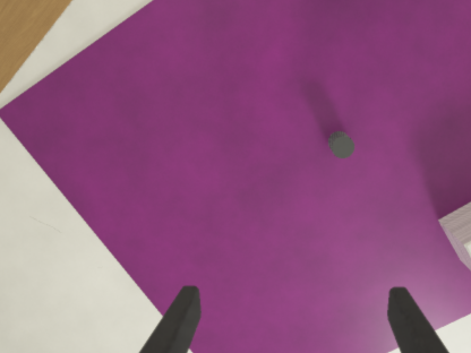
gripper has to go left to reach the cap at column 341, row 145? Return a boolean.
false
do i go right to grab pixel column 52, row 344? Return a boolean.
false
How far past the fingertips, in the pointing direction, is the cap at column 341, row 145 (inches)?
~7.2 in
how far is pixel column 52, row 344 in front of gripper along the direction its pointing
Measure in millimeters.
~206 mm
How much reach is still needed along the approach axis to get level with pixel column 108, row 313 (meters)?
~0.207 m
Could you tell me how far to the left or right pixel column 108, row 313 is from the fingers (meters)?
0.192 m to the left
